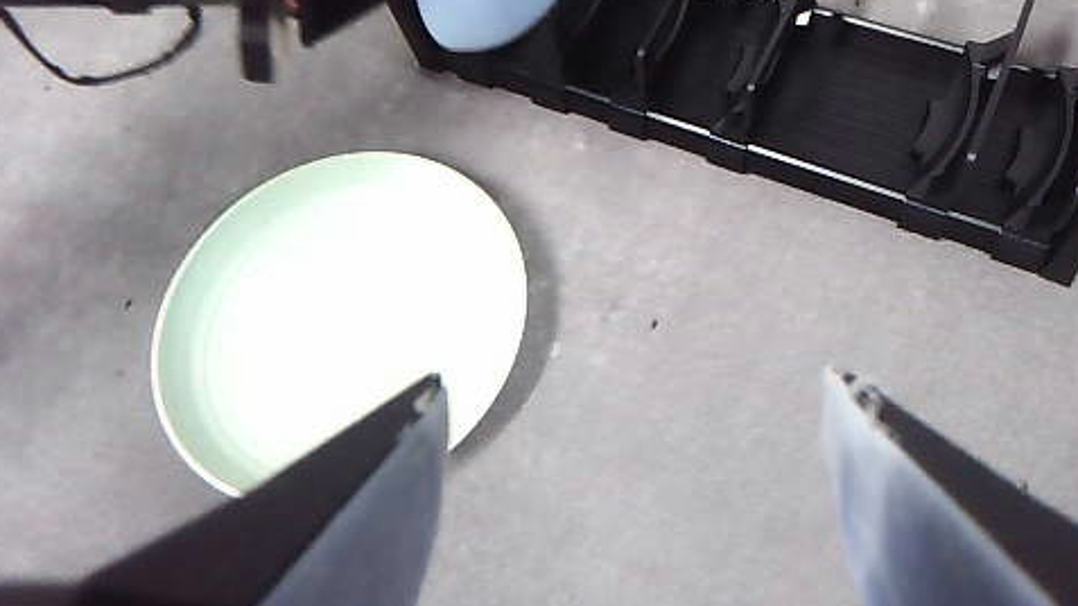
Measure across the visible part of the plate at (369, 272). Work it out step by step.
True size ≈ 19.7 cm
Edges: (152, 354), (522, 273)
Size in the image = √((522 − 152)² + (354 − 273)²) = 379 px
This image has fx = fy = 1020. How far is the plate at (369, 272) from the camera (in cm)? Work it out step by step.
Depth = focal length × true size ÷ size in the image = 1020 × 19.7 ÷ 379 = 53.0 cm
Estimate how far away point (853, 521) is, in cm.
12.2
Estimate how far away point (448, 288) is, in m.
0.563
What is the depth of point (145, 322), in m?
0.574
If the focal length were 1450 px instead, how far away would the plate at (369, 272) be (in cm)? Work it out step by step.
Depth = focal length × true size ÷ size in the image = 1450 × 19.7 ÷ 379 = 75.4 cm
